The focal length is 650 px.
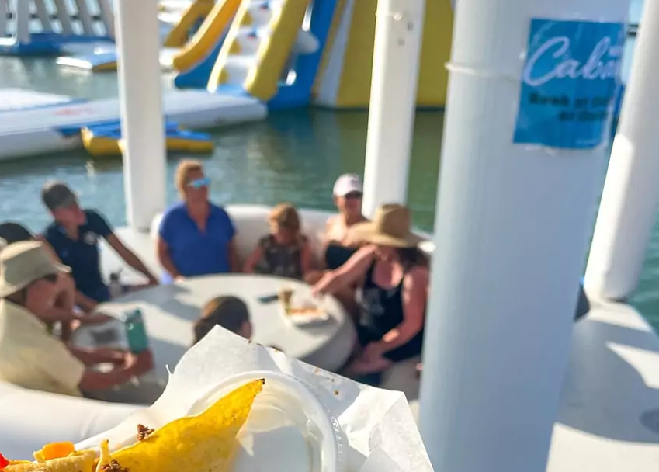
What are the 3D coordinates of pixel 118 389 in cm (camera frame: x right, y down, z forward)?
(-75, 55, 229)

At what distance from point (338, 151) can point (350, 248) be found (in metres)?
6.49

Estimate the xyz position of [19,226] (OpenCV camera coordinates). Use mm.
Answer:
(-1348, -42, 2787)

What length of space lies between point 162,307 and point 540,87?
6.61ft

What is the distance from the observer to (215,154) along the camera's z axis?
30.1ft

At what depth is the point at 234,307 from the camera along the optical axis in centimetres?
223

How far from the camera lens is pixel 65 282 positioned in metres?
2.57

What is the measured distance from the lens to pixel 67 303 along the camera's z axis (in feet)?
8.61

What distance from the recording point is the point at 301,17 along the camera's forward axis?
10204mm

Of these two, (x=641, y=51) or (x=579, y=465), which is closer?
(x=579, y=465)

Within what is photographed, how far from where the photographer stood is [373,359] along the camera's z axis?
105 inches

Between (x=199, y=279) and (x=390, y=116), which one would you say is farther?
(x=390, y=116)

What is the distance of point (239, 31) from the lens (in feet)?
36.5

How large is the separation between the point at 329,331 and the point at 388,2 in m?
2.19

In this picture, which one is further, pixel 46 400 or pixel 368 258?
pixel 368 258

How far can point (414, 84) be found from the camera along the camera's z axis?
4.04 metres

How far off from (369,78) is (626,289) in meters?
8.31

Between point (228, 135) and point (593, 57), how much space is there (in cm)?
927

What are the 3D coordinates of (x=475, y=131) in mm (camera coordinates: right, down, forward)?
(290, -207, 1296)

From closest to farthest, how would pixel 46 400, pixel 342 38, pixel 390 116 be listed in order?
pixel 46 400, pixel 390 116, pixel 342 38

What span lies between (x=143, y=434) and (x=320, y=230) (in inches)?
112

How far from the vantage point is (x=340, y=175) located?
8.56 meters

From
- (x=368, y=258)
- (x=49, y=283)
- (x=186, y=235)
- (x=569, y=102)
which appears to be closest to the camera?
(x=569, y=102)
